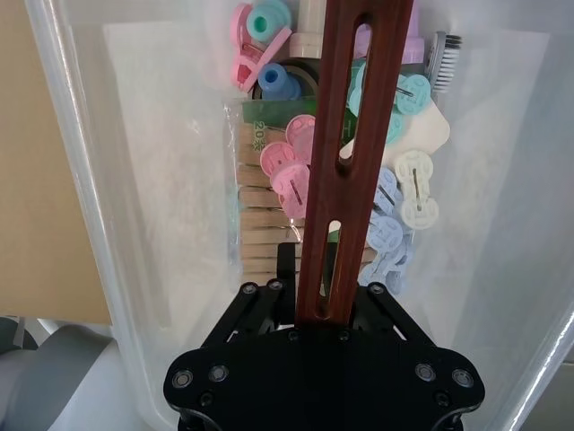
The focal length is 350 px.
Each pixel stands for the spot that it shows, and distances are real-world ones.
Input: Distance, pixel (42, 204) to pixel (48, 160)?
Output: 5.7 centimetres
Input: Assess if pixel (18, 294) is at a larger distance from the camera than pixel (428, 153). True or false?
Output: True
Input: What's the difference between how far pixel (42, 204) is and how far pixel (502, 198) is from the camera?
Output: 10.2 centimetres
Input: What depth would a depth sensor at the camera report for pixel (484, 221)?
Output: 28.9 centimetres
Input: Estimate how far from the lens pixel (48, 160) is.
Output: 35.3 centimetres
Input: What's the depth to pixel (143, 164)?
Output: 31.1 centimetres
